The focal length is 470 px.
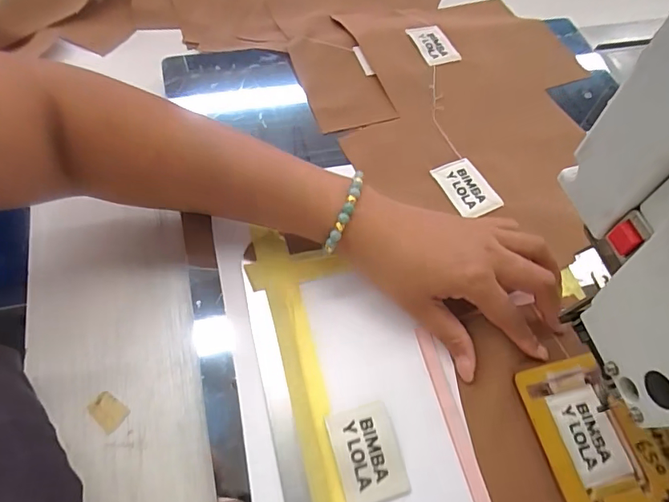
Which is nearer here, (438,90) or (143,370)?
(143,370)

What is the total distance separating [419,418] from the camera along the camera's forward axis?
0.301 meters

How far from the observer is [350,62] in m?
0.468

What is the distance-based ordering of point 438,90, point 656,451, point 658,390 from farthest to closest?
point 438,90, point 656,451, point 658,390

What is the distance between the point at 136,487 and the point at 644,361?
0.297m

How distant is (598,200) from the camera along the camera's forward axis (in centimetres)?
22.4

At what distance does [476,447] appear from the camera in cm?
29.4

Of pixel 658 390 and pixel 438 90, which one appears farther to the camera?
pixel 438 90

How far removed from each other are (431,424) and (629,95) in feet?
0.716

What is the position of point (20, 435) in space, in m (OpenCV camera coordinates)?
(-0.145, 0.086, 0.221)

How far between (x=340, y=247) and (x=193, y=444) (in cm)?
16.3

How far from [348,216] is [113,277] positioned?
19.5 centimetres

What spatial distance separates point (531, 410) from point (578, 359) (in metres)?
0.054

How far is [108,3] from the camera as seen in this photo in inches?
20.12

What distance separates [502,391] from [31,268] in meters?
0.353

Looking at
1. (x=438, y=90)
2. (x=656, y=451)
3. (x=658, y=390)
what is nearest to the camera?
(x=658, y=390)

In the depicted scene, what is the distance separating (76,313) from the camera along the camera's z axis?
0.349 m

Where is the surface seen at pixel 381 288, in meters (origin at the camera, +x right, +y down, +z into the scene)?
(0.033, 0.026, 0.319)

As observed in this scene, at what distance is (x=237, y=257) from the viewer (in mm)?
358

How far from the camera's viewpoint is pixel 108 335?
345 millimetres

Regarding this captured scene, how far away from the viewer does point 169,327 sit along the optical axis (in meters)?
0.352

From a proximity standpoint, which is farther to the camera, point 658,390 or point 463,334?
point 463,334

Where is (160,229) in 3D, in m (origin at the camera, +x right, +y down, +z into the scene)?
(-0.141, -0.017, 0.387)
